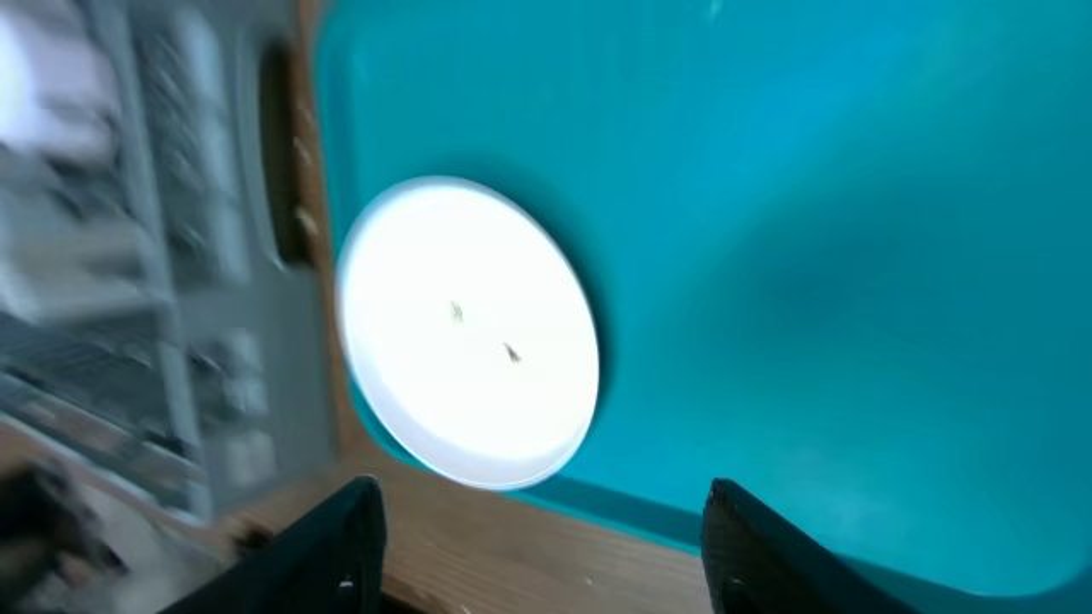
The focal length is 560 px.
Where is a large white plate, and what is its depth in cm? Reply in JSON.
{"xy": [464, 316], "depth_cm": 33.6}
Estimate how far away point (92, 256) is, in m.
0.409
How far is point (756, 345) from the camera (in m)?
0.267
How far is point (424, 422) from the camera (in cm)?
37.0
